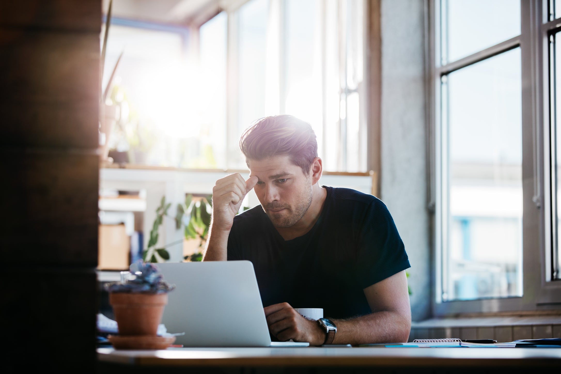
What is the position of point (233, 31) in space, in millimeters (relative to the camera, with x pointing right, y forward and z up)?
(-477, 5910, 1577)

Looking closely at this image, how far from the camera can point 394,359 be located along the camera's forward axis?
0.85 metres

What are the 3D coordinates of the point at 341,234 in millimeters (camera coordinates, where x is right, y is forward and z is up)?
(205, 1980, -162)

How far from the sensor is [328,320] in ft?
4.99

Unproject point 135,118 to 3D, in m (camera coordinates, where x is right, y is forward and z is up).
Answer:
(-1.08, 4.32, 0.51)

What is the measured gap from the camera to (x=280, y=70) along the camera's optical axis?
16.2ft

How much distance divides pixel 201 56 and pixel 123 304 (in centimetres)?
582

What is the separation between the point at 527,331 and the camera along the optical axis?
8.37ft

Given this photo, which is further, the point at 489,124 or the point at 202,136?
the point at 202,136

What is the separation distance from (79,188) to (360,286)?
1.20m

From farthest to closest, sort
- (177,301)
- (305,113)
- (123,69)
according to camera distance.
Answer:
(123,69) > (305,113) > (177,301)

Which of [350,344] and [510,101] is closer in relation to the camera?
[350,344]

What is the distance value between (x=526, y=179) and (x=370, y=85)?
1.17 m

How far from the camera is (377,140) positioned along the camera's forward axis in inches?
140

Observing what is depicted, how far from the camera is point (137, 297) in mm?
1080

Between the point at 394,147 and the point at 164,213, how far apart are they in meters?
1.44

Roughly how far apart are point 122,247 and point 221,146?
2.17 m

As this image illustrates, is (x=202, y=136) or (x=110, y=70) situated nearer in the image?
(x=202, y=136)

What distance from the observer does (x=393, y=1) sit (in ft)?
11.9

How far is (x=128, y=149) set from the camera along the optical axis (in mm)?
3760

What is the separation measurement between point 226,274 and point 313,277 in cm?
71

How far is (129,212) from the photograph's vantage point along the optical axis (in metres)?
5.50

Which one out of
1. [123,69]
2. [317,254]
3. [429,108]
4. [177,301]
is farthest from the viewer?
[123,69]
